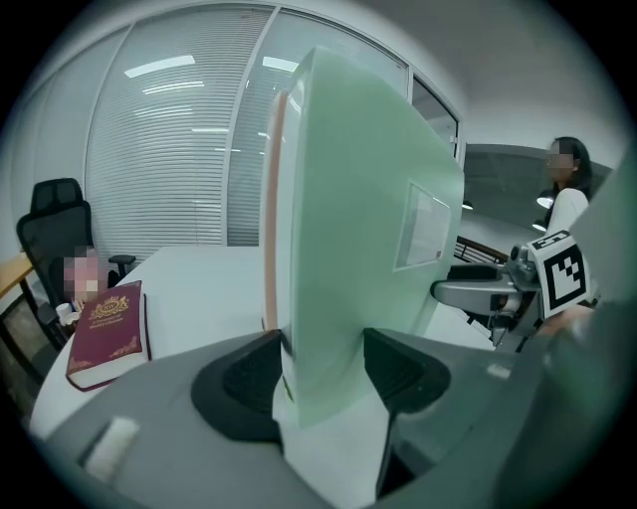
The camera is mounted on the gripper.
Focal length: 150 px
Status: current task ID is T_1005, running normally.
Input: Please tell me the depth of the point @ 348,219 as seen from the camera. Reply in plain English.
Output: Depth: 0.066 metres.
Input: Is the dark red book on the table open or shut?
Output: The dark red book is shut.
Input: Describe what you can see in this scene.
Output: A gripper with black fingertips is holding a pale green, book-like object upright over a white table, with a dark red book lying to the left. Behind the table are a black office chair and glass panels with blinds. On the right there is a person with dark hair, along with another device carrying a black and white square marker.
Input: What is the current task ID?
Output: The current task ID is T_1005.
Input: Check whether the distance from the camera to pixel 244,295 exceeds 0.2 metres.
Output: yes
